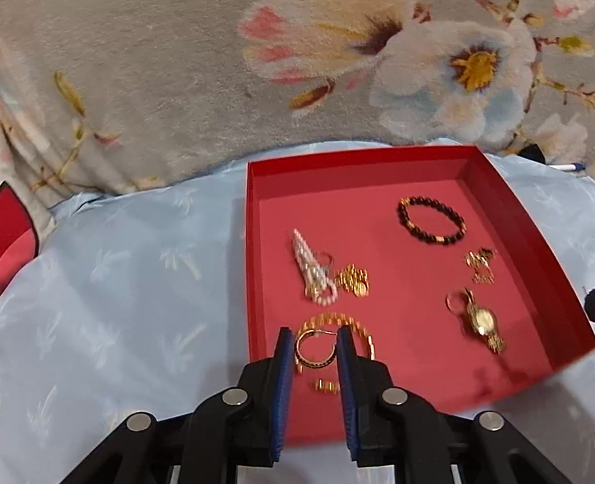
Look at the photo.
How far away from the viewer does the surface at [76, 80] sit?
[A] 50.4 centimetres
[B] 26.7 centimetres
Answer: B
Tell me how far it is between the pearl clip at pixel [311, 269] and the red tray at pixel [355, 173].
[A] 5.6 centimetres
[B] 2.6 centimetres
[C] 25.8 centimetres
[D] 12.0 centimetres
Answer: D
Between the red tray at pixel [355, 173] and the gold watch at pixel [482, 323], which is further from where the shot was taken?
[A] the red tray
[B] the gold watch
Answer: A
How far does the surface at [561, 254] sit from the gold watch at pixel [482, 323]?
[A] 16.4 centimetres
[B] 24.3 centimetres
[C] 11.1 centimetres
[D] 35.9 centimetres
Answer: A
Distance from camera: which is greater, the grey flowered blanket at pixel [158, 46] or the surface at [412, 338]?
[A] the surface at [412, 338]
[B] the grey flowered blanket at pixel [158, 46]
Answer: B
